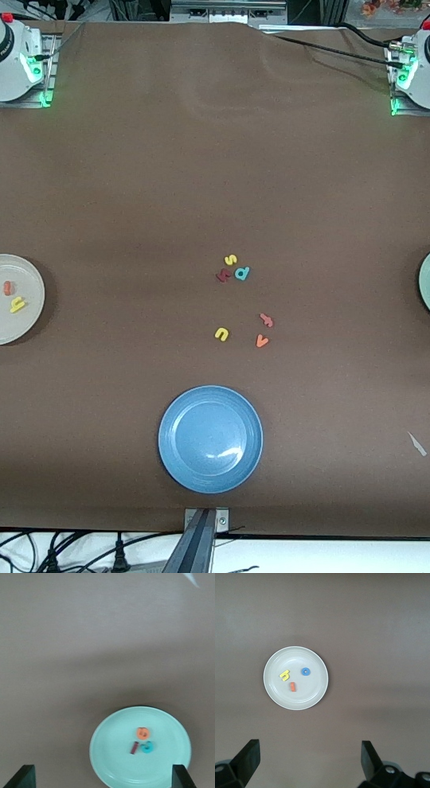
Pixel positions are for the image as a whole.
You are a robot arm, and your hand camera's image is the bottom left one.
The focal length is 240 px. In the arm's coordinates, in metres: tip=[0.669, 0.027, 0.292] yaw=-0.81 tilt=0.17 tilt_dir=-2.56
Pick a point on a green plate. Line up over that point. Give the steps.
Green plate: at (140, 750)
Going straight down, the gripper lands at: (118, 674)
Error right in the picture: about 0.043 m
Error up in the picture: about -0.158 m
Picture right, in the arm's axes = (cos(yaw), sin(yaw)) = (cos(-0.81), sin(-0.81)) = (0.689, -0.724)
Picture up, in the arm's axes = (-sin(yaw), cos(yaw)) = (0.724, 0.689)
Move = error right * picture right + error up * picture up = 0.043 * (0.689, -0.724) + (-0.158) * (0.724, 0.689) = (-0.085, -0.140) m
Target = tip + move = (0.669, 0.027) + (-0.085, -0.140) = (0.584, -0.113) m
Length of the move = sqrt((-0.085)^2 + (-0.140)^2) = 0.164 m
Lined up already (within 0.02 m)? 0.164 >= 0.02, so no
